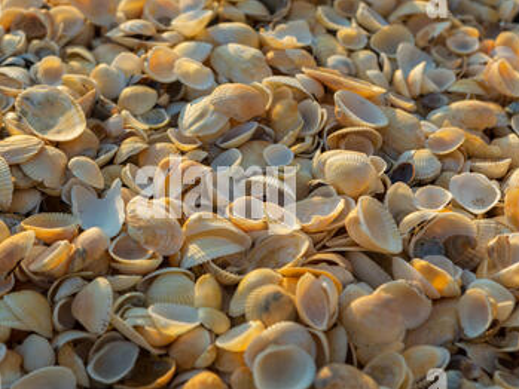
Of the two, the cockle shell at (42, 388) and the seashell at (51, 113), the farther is the seashell.
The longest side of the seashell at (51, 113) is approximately 3.0 centimeters.
